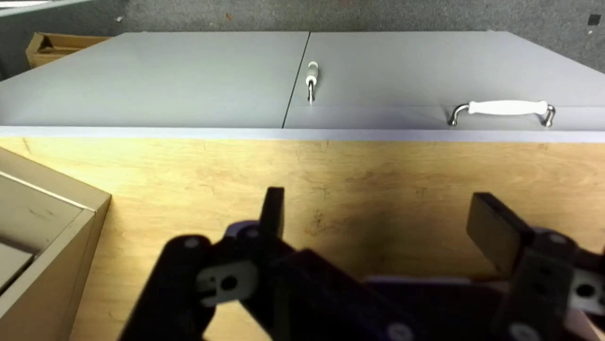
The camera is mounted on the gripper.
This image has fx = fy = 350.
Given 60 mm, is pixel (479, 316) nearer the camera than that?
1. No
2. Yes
1. No
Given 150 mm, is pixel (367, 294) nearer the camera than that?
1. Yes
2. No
1. Yes
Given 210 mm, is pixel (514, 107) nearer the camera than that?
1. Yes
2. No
2. No
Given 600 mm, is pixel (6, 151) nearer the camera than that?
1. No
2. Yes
2. Yes
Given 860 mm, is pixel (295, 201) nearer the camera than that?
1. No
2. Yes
2. Yes
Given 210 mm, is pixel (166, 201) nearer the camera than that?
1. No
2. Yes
1. No
